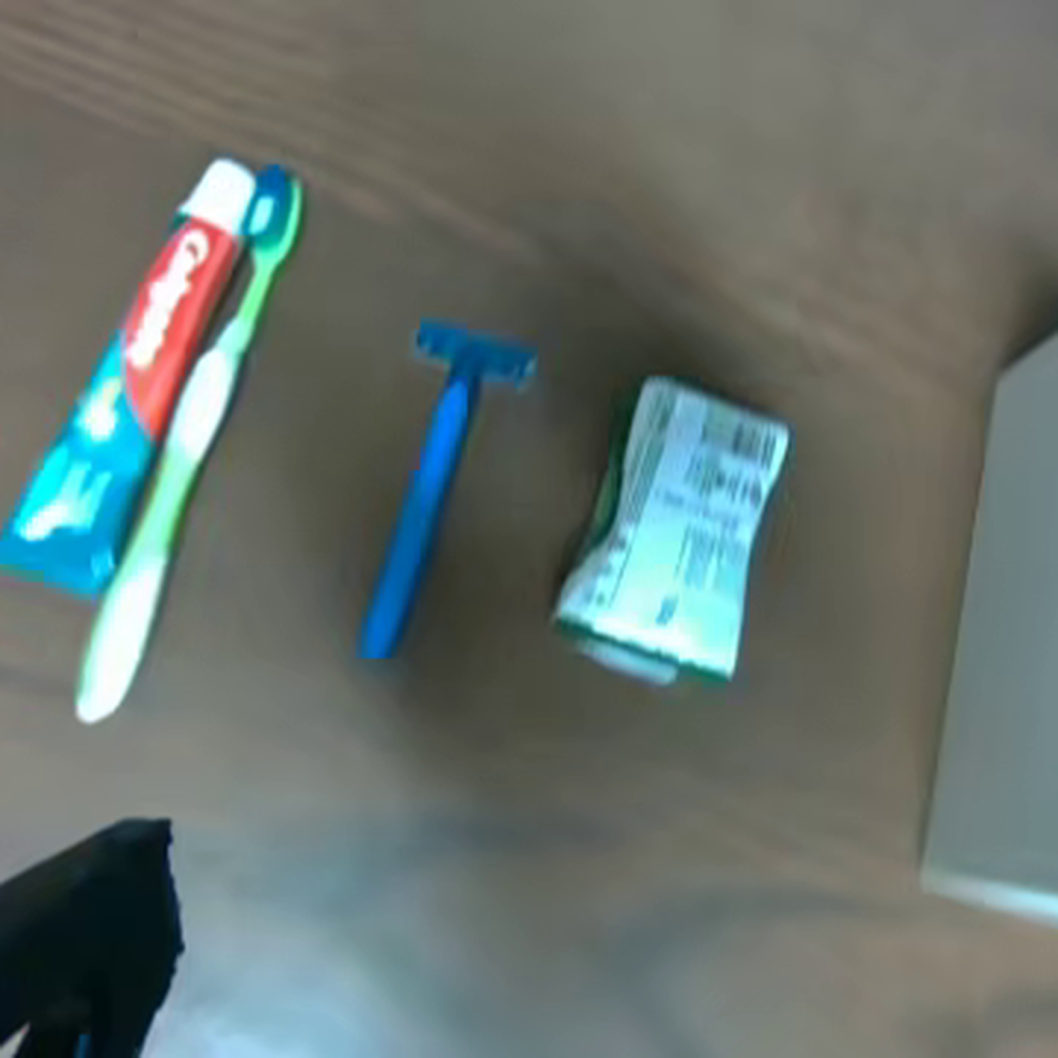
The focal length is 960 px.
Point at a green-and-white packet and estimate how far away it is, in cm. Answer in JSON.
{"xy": [650, 606], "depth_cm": 28.8}
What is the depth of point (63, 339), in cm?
30.9
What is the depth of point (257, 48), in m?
0.35
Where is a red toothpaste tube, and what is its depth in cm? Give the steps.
Location: (63, 539)
Edges: (41, 581), (249, 206)
Span in the image = sqrt((249 - 41)^2 + (581 - 206)^2) = 429 px
Real span: about 13.6 cm
Depth = focal length * real span / span in the image = 960 * 13.6 / 429 = 30.4 cm
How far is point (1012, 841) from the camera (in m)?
0.27
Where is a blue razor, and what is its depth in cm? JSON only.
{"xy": [486, 357], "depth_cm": 33.2}
